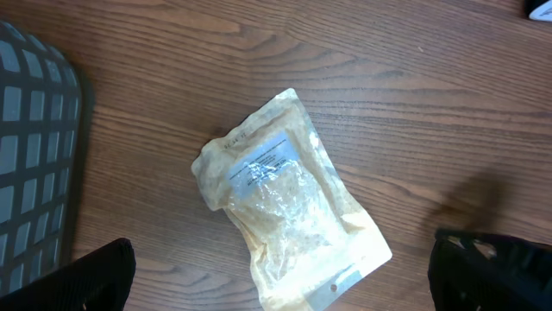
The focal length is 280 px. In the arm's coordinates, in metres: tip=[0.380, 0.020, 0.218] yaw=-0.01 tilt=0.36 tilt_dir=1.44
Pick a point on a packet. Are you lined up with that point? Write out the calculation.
Packet: at (263, 169)
Where the gripper would land: (267, 171)
Error right in the picture ~ -0.004 m
Error up in the picture ~ 0.002 m
Picture right, in the arm's axes = (cos(yaw), sin(yaw)) = (cos(-0.01), sin(-0.01)) = (1.000, -0.010)
Picture up, in the arm's axes = (-sin(yaw), cos(yaw)) = (0.010, 1.000)
Move = error right * picture right + error up * picture up = -0.004 * (1.000, -0.010) + 0.002 * (0.010, 1.000) = (-0.004, 0.002) m
Target = tip + move = (0.380, 0.020) + (-0.004, 0.002) = (0.376, 0.022) m
Length of the move = sqrt((-0.004)**2 + 0.002**2) = 0.004 m
Lined up (within 0.02 m)? 0.004 < 0.02, so yes
